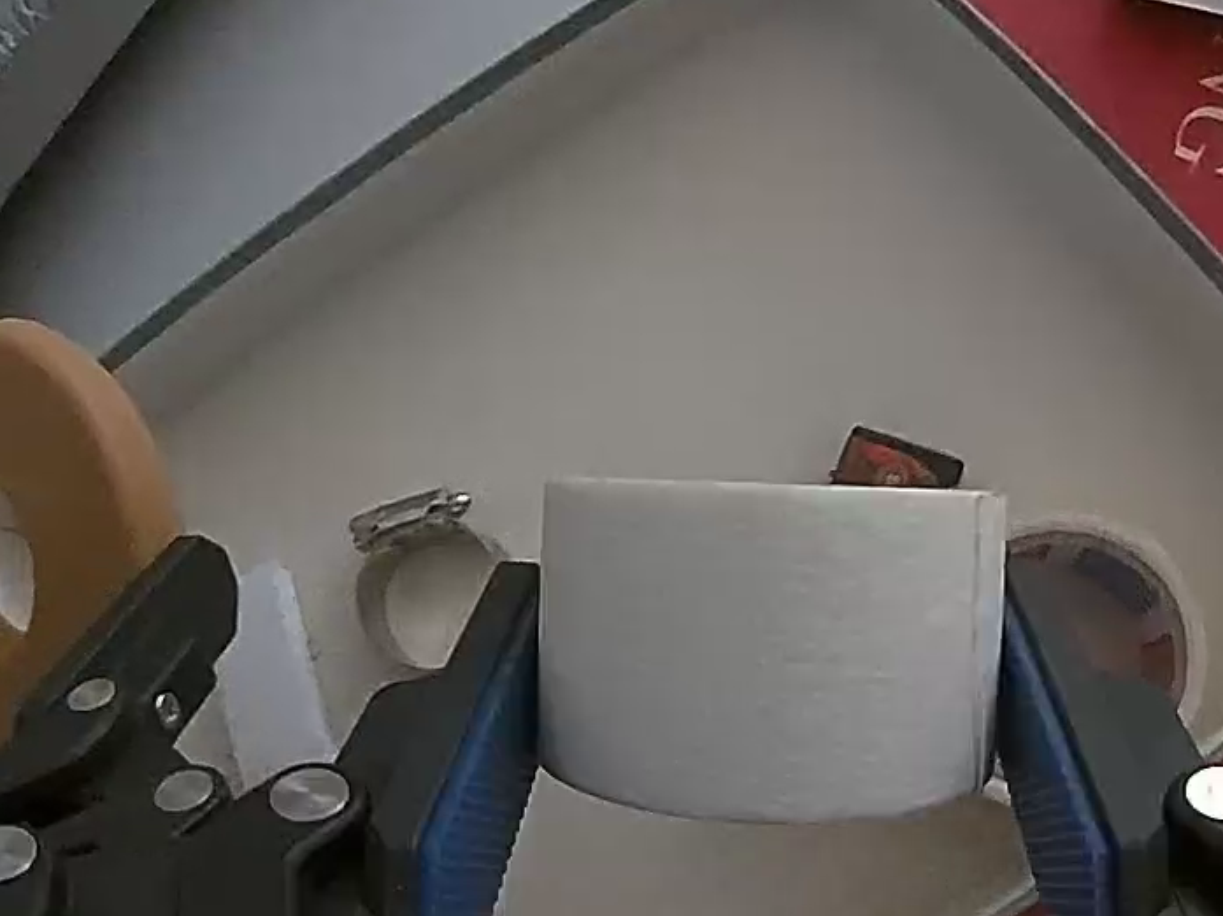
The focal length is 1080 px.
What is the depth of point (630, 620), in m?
0.09
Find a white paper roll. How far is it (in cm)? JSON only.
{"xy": [760, 637], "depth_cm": 9.1}
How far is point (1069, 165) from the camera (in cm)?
21.5
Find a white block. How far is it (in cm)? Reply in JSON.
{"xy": [278, 655], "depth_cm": 21.6}
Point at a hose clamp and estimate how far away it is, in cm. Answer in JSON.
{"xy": [409, 567], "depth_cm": 22.3}
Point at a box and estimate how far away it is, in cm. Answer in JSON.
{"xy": [1041, 93], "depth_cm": 21.5}
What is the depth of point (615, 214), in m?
0.26
